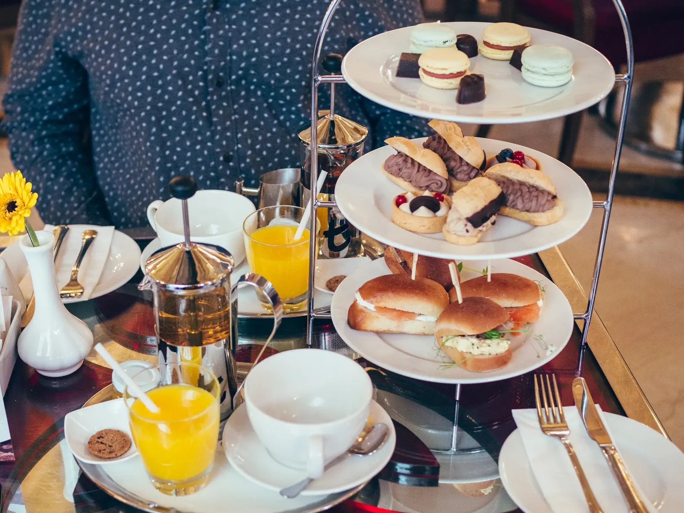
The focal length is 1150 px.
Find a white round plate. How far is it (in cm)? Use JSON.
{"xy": [497, 76], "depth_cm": 101.7}
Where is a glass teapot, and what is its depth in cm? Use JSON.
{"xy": [202, 303], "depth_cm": 99.6}
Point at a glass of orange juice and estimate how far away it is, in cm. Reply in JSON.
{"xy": [177, 427], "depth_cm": 91.8}
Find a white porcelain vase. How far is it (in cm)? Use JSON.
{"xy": [50, 318], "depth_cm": 109.6}
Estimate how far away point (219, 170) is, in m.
1.563
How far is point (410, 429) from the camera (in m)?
1.044
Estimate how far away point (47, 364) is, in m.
1.093
